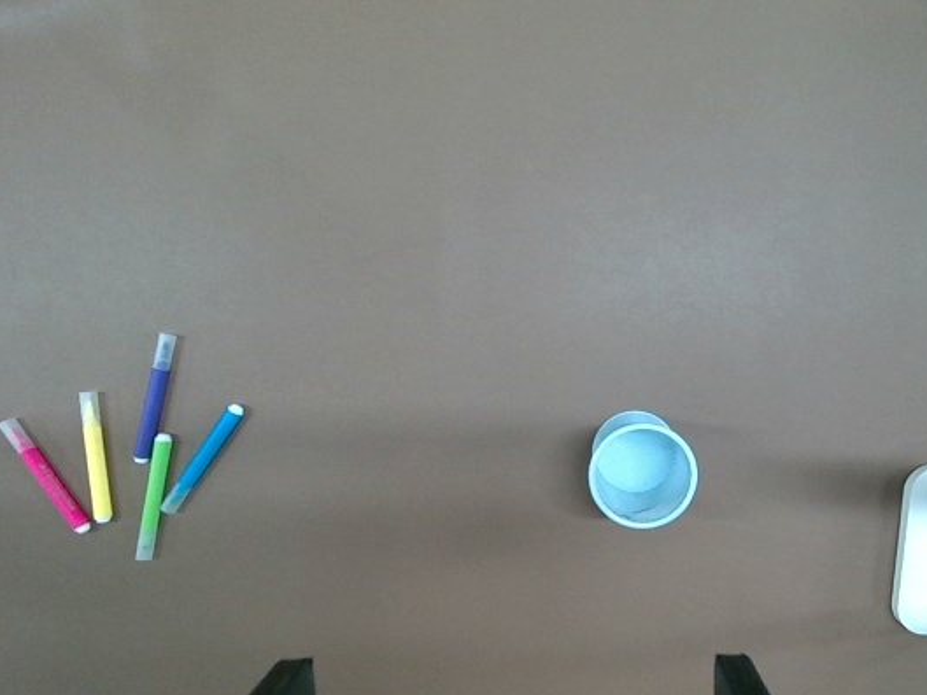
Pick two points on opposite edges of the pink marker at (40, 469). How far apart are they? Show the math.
True size ≈ 13.4 cm
Edge pixels: (6, 420), (85, 531)
Size in the image = sqrt((85 - 6)^2 + (531 - 420)^2) = 136 px
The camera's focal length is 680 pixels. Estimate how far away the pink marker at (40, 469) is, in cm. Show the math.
Depth = focal length * true size / size in the image = 680 * 13.4 / 136 = 67.0 cm
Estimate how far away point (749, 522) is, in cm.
66.2
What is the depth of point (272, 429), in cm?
66.7
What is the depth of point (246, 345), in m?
0.658
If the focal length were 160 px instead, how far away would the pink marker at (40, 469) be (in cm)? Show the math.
Depth = focal length * true size / size in the image = 160 * 13.4 / 136 = 15.8 cm
